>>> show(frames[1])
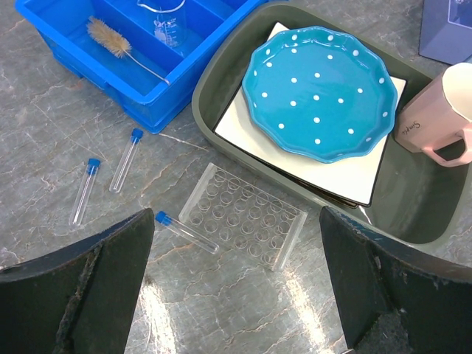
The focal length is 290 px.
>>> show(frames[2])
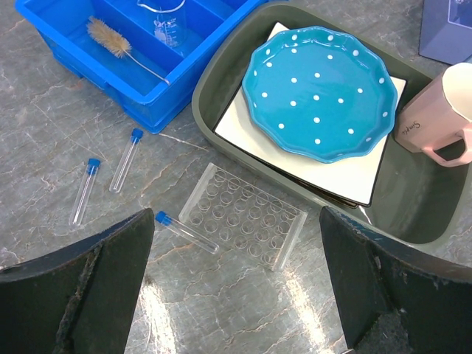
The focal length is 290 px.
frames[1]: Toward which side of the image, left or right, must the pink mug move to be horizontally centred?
left

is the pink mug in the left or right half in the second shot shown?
right

